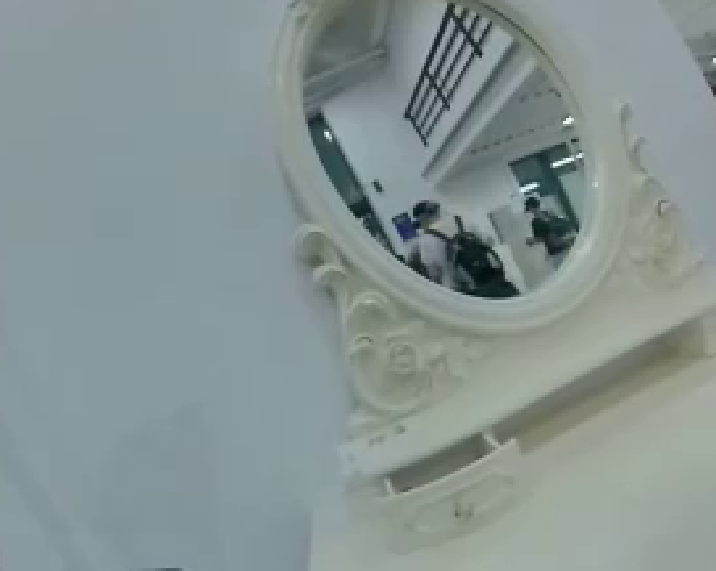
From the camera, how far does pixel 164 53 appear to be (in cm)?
65.1

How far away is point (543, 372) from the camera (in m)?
0.55

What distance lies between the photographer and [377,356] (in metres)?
0.60

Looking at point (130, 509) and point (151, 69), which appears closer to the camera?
point (130, 509)

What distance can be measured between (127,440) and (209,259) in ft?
1.16

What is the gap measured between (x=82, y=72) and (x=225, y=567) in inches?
38.47

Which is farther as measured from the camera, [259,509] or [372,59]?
[372,59]

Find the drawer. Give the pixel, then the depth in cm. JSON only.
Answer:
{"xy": [456, 482], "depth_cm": 39.0}

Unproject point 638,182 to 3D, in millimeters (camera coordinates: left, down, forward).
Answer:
(-477, -198, 648)

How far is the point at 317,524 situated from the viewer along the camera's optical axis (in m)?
0.55

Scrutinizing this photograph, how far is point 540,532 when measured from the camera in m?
0.34

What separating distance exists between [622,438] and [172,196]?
752 mm

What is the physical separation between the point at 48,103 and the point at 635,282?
1089 millimetres

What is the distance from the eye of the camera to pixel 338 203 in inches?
23.77

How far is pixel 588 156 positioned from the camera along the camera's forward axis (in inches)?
27.01

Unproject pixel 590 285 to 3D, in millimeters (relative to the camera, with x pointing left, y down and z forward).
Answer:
(-377, -15, 626)

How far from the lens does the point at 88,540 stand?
55.3cm

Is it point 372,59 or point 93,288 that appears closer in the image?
point 93,288
